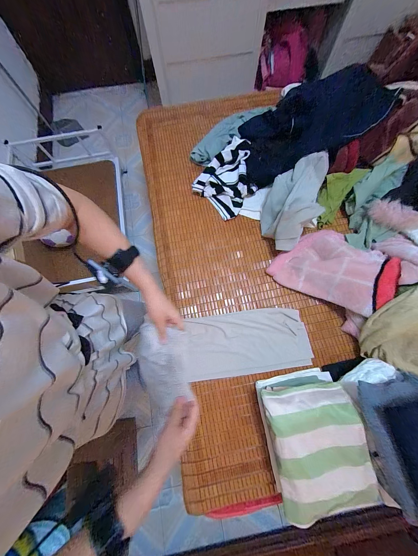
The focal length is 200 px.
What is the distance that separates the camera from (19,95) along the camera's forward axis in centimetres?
134.6

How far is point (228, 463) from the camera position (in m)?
0.664

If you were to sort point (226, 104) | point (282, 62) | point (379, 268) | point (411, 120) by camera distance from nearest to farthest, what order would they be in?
point (379, 268) → point (411, 120) → point (226, 104) → point (282, 62)

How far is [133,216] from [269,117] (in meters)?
1.084

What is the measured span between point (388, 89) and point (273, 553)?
212.0cm

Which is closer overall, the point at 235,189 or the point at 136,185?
the point at 235,189

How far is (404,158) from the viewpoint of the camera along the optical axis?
79.6 centimetres

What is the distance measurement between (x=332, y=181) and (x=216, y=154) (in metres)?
0.528

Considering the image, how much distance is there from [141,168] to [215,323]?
4.850 ft

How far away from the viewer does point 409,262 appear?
0.668 metres

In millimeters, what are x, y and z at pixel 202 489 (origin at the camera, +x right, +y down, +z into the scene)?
(-20, 688, 642)

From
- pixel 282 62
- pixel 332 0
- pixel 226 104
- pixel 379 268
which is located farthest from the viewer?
pixel 282 62

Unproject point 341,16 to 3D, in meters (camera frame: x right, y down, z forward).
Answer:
(0.977, -1.930, 1.456)

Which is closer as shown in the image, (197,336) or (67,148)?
(197,336)

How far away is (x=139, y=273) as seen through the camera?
0.385m

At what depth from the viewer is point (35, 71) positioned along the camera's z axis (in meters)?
1.551

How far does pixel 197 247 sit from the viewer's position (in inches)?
33.98

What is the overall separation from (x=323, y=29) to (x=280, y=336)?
2.406m

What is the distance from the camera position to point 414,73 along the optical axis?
82.8cm

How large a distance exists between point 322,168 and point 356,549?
1674 mm

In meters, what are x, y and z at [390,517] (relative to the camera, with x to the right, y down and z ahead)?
(0.846, 1.119, 0.923)

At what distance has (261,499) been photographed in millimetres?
643

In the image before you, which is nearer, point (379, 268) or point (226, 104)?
point (379, 268)
